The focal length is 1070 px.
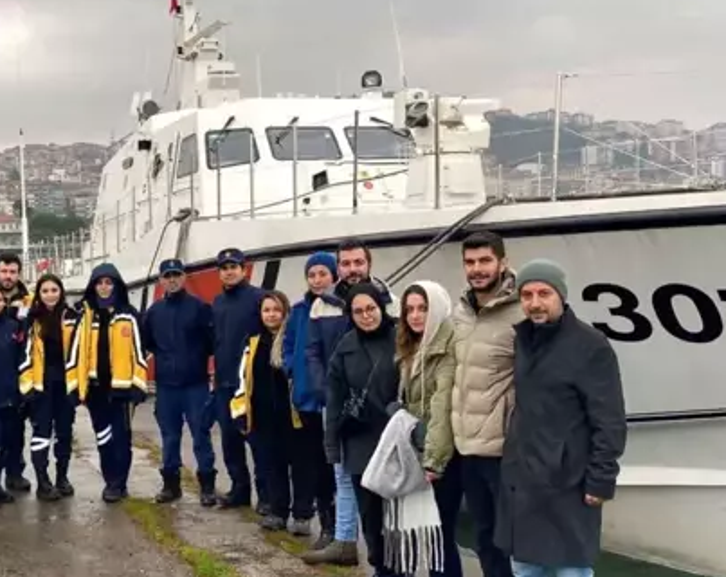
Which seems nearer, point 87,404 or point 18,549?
point 18,549

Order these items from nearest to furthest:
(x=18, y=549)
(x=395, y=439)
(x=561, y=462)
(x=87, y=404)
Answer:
(x=561, y=462) → (x=395, y=439) → (x=18, y=549) → (x=87, y=404)

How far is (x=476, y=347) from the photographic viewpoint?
333 cm

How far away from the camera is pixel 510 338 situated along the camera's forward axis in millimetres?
3287

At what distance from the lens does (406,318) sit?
12.3 ft

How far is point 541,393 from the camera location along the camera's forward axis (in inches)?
120

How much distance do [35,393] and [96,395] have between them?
334 mm

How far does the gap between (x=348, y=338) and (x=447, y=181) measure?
3.01 meters

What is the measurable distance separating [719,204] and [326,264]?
2.16m

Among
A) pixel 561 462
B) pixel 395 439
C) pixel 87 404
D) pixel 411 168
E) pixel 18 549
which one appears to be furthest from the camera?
pixel 411 168

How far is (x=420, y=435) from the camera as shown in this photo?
3.67 metres

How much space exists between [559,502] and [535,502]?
0.22 ft

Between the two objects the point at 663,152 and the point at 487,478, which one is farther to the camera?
the point at 663,152

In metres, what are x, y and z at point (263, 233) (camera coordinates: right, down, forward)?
(-0.73, -0.41, 7.87)

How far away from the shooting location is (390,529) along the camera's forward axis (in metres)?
3.98

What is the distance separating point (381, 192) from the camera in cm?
940

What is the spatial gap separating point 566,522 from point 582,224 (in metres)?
3.05

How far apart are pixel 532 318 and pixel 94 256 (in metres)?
11.2

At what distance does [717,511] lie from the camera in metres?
6.20

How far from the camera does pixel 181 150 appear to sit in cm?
1034

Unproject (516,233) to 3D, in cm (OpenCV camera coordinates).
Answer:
(86, -31, 607)

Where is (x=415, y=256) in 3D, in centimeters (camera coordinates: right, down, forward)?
(32, -19, 651)

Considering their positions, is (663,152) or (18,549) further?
(663,152)
